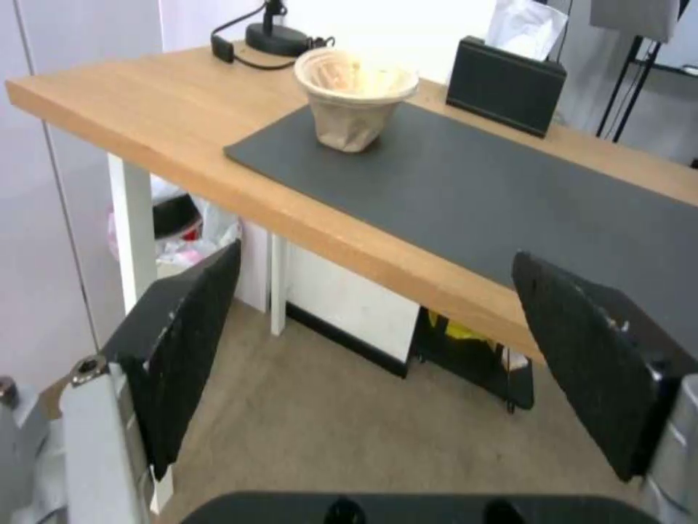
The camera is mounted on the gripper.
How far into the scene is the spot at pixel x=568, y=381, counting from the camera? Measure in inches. 3.9 in, roughly.
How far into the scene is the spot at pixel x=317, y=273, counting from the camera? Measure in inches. 50.8 in, roughly.
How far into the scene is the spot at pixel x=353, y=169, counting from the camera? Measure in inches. 15.4 in, roughly.
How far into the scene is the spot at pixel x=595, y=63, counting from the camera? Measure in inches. 99.0 in, roughly.
